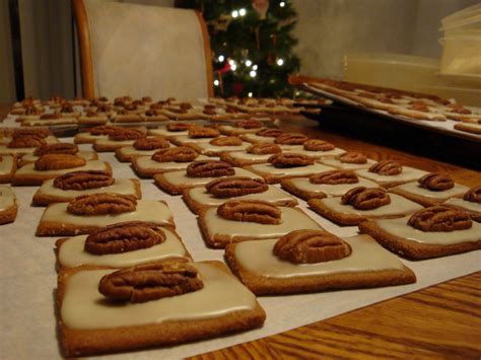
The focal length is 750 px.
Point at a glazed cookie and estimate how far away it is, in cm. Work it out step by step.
Location: (315, 263)
Opposite edges: (227, 263), (414, 275)
Apparent span = sqrt((414 - 227)**2 + (275 - 263)**2) = 187 px
Actual span ~ 6.0 cm
Distance from the camera = focal length * actual span / apparent span = 750 * 6.0 / 187 = 24.1 cm
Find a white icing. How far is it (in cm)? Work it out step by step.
Location: (153, 311)
Opposite edges: (62, 307), (253, 295)
Apparent span = sqrt((253 - 62)**2 + (307 - 295)**2) = 191 px
Actual span ~ 5.4 cm
Distance from the camera = focal length * actual span / apparent span = 750 * 5.4 / 191 = 21.2 cm
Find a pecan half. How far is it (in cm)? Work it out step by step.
Location: (150, 281)
Opposite edges: (98, 288), (199, 275)
Apparent span = sqrt((199 - 98)**2 + (288 - 275)**2) = 102 px
Actual span ~ 2.9 cm
Distance from the camera = focal length * actual span / apparent span = 750 * 2.9 / 102 = 21.3 cm
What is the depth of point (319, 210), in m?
0.313
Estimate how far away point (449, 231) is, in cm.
27.3
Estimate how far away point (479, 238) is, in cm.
27.1
